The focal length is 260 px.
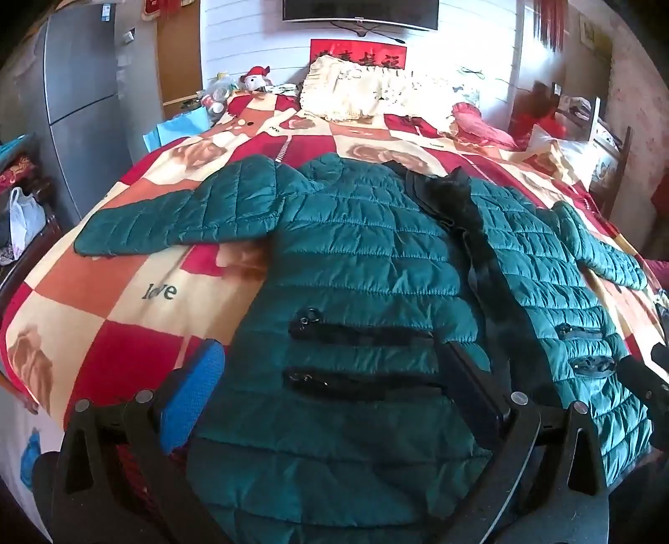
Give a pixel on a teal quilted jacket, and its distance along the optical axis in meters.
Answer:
(368, 268), 0.240 meters

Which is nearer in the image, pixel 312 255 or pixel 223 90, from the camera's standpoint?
pixel 312 255

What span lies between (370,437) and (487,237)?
11.08 inches

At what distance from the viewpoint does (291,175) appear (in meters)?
0.327

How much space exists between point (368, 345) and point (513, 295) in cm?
17.2

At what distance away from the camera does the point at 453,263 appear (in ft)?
0.809

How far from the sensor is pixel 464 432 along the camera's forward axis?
0.122m

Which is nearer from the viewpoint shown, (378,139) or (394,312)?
(394,312)

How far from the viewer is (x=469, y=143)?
2.829ft

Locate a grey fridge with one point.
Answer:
[84,92]

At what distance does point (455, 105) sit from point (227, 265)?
4.465 feet

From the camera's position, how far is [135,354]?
0.189 m

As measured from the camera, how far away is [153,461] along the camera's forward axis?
39 mm

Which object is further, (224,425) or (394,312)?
(394,312)

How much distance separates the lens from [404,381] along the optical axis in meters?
0.161

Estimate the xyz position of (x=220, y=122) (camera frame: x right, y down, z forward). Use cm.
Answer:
(-45.4, -62.4, 86.0)

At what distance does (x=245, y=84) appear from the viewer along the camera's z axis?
3.355 feet

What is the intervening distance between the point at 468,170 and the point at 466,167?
1.11 inches

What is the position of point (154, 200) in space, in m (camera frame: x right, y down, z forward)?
(-0.302, -0.125, 0.354)

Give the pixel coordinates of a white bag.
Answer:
[25,218]
